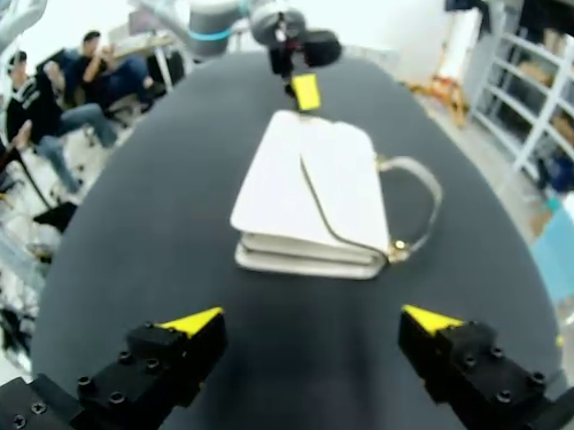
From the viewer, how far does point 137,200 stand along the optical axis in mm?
280

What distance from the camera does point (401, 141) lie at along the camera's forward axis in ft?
1.300

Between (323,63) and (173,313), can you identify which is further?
(323,63)

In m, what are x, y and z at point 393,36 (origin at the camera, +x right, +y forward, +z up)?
(1.114, 1.993, 2.021)

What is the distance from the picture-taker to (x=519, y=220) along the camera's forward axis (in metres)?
1.351

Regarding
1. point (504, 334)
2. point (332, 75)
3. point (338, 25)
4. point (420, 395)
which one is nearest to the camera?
point (420, 395)

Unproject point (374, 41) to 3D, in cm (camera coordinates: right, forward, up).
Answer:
(91.0, 207.9, 193.7)

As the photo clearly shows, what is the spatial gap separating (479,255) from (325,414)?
26.0cm

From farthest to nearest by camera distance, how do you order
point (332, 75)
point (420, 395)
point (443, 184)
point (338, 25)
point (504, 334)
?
point (338, 25) → point (332, 75) → point (443, 184) → point (504, 334) → point (420, 395)

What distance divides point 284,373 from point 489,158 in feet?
9.505

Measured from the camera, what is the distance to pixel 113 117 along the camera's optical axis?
211.3 cm

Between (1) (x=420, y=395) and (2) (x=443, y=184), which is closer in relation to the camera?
(1) (x=420, y=395)

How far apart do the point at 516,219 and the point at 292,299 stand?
2.196 metres

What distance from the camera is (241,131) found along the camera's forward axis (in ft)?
1.270

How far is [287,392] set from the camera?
0.152 metres

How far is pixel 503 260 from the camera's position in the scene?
230 mm

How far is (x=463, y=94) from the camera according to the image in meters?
2.451

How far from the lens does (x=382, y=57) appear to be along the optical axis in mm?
2187

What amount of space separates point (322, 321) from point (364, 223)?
0.300ft

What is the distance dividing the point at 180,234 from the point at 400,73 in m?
3.110

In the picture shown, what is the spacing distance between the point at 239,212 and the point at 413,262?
0.186m

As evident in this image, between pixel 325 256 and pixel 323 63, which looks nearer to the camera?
pixel 325 256

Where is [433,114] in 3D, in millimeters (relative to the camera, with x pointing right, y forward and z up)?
(1737, 2395, 1252)
